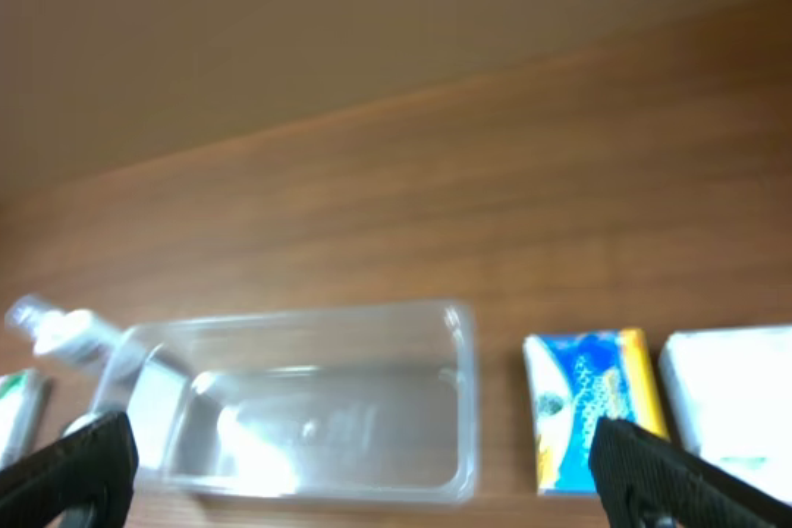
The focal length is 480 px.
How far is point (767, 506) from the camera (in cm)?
6.0
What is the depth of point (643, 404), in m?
0.328
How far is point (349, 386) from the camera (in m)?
0.439
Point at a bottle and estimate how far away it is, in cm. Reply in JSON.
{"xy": [75, 338], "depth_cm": 46.4}
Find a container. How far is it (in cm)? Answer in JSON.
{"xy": [294, 404], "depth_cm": 44.7}
